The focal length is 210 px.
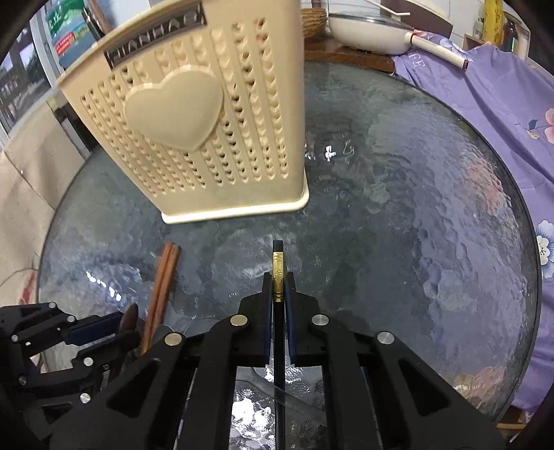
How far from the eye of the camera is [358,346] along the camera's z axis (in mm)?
66

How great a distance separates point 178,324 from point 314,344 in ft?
0.36

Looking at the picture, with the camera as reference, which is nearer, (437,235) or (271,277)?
(271,277)

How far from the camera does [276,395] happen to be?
94mm

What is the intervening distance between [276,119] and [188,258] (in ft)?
0.41

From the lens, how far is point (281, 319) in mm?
114

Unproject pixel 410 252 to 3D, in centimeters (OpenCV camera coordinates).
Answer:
(10.2, 2.2, 13.8)

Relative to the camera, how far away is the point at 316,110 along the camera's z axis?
256 millimetres

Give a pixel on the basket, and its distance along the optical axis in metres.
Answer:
(207, 121), 0.098 metres

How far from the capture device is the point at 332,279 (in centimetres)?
13.8

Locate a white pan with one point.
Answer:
(374, 31)

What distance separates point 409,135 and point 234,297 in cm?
26.5

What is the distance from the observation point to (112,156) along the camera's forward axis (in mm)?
110

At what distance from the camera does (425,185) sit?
0.555 feet

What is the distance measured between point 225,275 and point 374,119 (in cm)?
25.4

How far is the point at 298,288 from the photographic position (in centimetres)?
13.8

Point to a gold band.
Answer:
(277, 266)

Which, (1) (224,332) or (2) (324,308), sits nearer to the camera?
(1) (224,332)

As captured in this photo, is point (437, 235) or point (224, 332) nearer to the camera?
point (224, 332)

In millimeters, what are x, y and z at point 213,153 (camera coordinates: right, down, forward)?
(-38, -42, 119)
